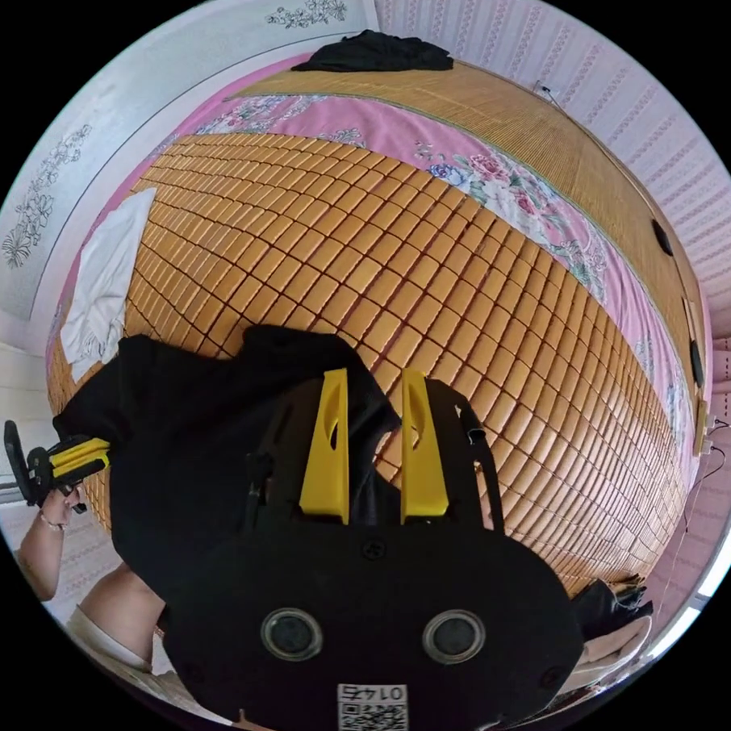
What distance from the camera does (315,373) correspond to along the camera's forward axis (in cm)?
20.3

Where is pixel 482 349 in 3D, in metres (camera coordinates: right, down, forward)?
(0.119, -0.016, 0.210)

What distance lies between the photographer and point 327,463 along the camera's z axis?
0.07m

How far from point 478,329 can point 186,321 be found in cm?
33.0

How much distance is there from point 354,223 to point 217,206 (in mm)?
214

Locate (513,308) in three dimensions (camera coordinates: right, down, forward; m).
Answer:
(0.163, -0.064, 0.214)

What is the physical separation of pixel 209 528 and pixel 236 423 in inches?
5.72

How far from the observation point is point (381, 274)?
8.65 inches

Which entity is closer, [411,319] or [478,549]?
[478,549]

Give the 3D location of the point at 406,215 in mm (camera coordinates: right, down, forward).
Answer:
(46, -174, 227)

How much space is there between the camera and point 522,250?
0.22 metres

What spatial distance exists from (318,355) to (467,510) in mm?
172

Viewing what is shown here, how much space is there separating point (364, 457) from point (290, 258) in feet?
0.71

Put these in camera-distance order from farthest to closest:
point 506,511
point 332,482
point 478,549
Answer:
point 506,511, point 332,482, point 478,549

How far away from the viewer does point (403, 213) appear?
0.23 m

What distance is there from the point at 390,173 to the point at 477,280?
0.607ft

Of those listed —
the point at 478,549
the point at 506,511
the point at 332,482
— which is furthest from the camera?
the point at 506,511

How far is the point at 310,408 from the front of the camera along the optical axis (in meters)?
0.09

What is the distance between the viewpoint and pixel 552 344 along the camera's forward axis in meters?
0.21

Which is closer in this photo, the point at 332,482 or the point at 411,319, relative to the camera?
the point at 332,482

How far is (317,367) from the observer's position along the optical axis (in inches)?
7.92

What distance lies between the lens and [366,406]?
19.4cm
